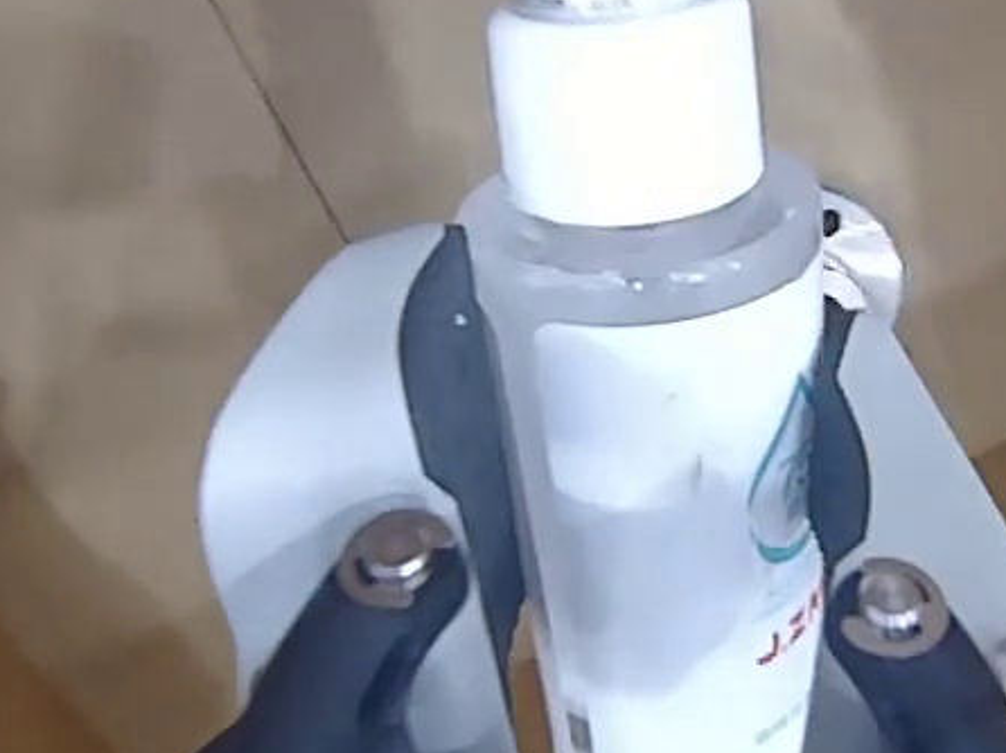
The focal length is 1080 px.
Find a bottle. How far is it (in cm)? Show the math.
Pixel: (641, 244)
Edge pixels: (477, 278), (817, 276)
Apparent size = sqrt((817 - 477)**2 + (278 - 276)**2) = 340 px
Real size ~ 3.5 cm
Distance = focal length * real size / apparent size = 1080 * 3.5 / 340 = 11.1 cm
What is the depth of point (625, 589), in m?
0.124
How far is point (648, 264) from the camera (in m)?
0.103
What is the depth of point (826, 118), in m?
0.238
